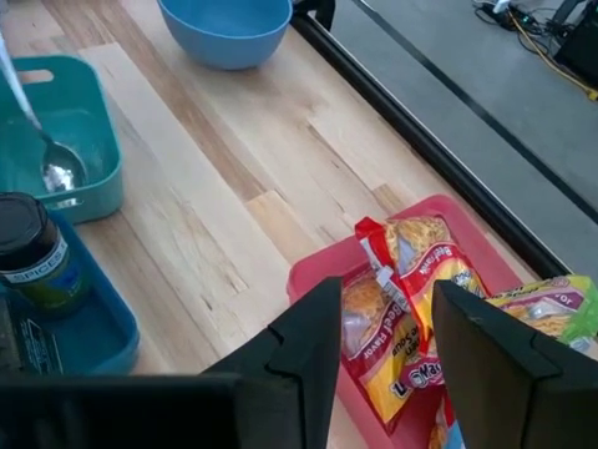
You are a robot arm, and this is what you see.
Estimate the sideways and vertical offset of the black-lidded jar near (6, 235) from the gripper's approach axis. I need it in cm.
21.0 centimetres left, 3.1 centimetres down

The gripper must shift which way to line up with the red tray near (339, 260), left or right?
left

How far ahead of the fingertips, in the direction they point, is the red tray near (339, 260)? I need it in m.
0.211 metres

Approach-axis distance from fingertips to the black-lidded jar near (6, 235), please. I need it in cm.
11.9 centimetres

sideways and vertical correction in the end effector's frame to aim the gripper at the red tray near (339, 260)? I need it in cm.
2.1 centimetres left, 9.0 centimetres down

